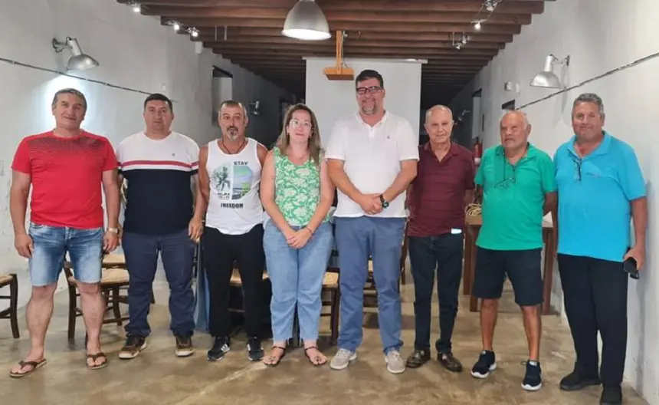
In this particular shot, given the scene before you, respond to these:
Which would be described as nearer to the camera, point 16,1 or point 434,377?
point 434,377

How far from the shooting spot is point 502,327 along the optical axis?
4277mm

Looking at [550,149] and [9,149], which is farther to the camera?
[550,149]

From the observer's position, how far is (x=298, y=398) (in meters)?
2.95

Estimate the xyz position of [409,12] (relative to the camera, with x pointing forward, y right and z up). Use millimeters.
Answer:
(6242, 862, 2041)

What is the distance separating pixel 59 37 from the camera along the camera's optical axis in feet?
16.2

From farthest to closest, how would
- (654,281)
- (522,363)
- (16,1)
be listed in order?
1. (16,1)
2. (522,363)
3. (654,281)

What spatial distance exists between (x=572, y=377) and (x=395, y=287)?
1.06 m

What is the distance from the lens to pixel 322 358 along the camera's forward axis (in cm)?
341

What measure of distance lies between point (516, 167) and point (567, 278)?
65 cm

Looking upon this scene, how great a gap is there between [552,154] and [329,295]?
2.55m

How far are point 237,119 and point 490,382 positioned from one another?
6.69ft

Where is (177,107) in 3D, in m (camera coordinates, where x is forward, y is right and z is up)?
(7.92, -2.08, 1.30)

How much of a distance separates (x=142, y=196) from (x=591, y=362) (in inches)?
104

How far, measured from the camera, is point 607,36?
3.79 metres

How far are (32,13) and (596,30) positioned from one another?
423 cm

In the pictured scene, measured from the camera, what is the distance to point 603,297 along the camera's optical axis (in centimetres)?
290

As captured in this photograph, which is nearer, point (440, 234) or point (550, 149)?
point (440, 234)

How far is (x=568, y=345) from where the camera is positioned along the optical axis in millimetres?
3883

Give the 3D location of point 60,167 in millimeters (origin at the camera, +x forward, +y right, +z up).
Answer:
(3068, -1421, 184)

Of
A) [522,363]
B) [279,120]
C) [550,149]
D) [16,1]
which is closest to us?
[522,363]

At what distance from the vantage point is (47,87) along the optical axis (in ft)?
15.8

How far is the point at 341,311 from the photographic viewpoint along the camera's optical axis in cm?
335
